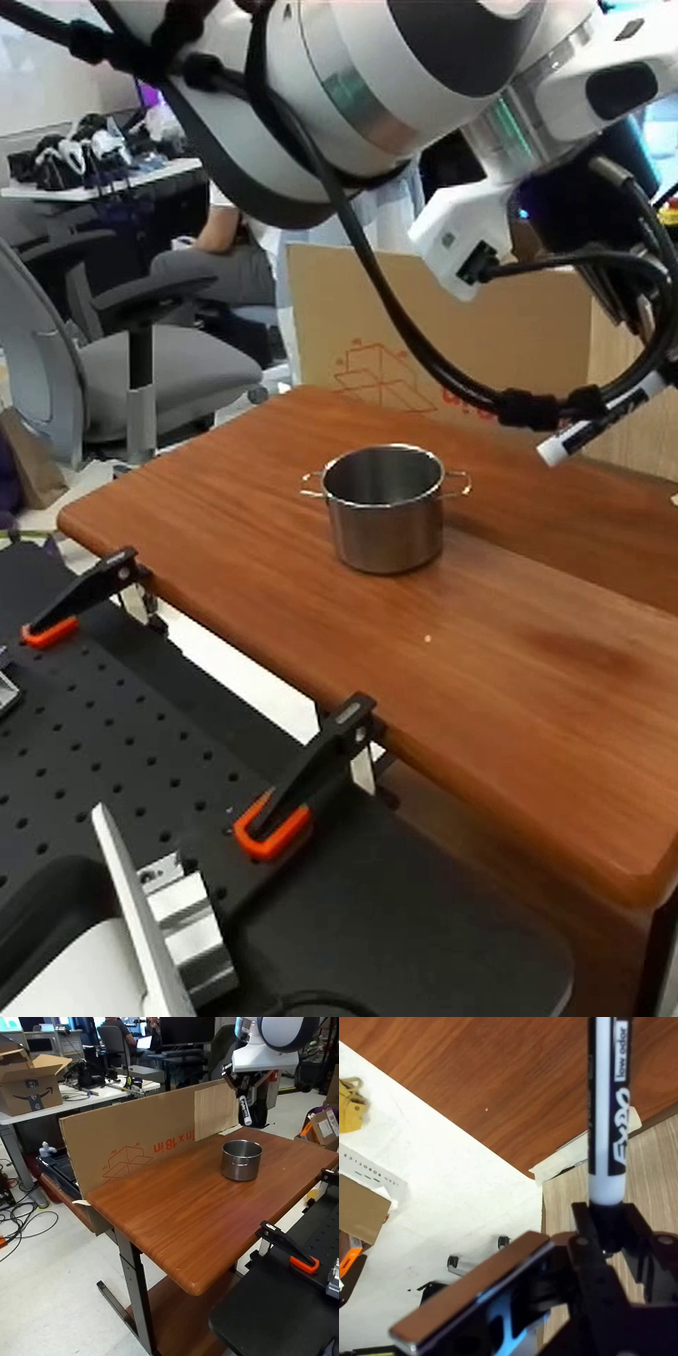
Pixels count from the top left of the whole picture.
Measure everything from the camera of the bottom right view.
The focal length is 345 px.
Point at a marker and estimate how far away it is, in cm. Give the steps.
Pixel: (608, 1112)
Edges: (588, 1135), (627, 1135)
Apparent size = 627 - 588 = 39 px
Actual size ~ 1.7 cm
Distance = focal length * actual size / apparent size = 345 * 1.7 / 39 = 15.0 cm
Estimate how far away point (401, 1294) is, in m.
2.18
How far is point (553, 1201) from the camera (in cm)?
34.3
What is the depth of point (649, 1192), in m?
0.27
